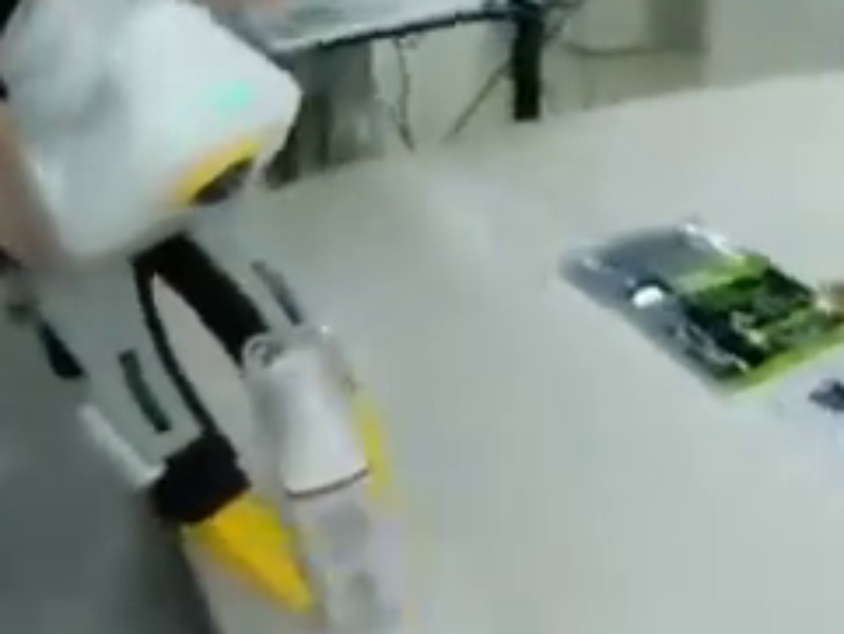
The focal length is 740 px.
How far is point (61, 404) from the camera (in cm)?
37.2
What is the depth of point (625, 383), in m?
0.38
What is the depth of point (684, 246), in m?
0.50
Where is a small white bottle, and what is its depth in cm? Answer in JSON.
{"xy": [302, 383], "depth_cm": 19.8}
